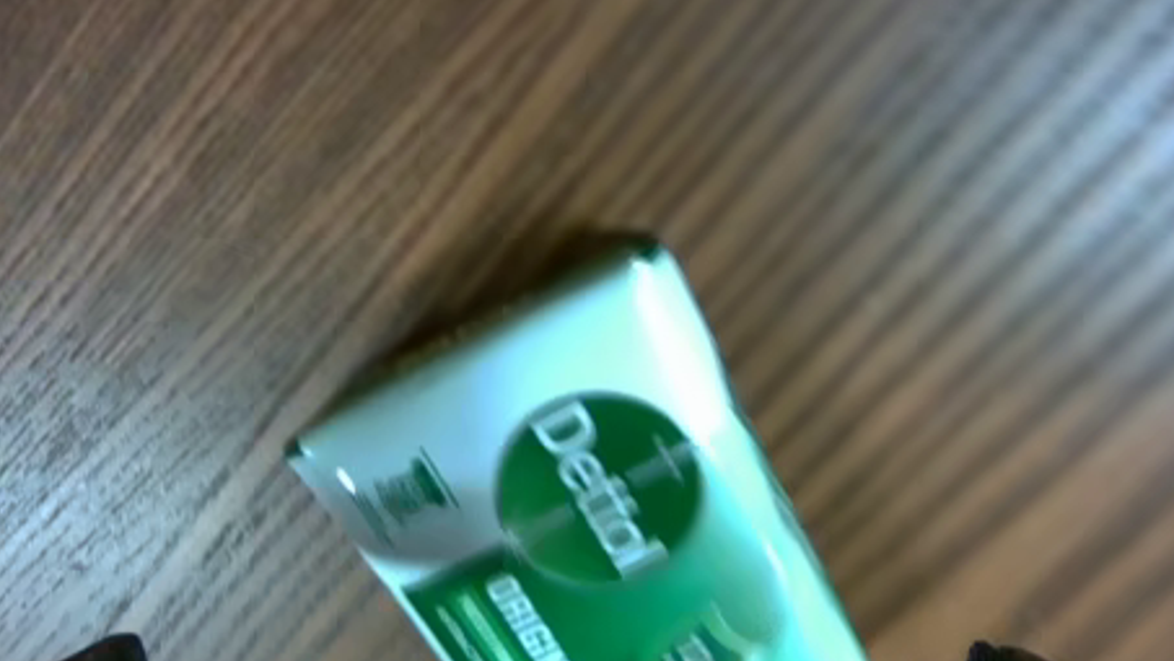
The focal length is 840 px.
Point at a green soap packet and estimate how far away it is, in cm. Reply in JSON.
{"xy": [542, 478], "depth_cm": 11.1}
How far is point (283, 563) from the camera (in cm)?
14.3
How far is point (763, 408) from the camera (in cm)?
13.6
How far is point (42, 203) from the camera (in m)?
0.124
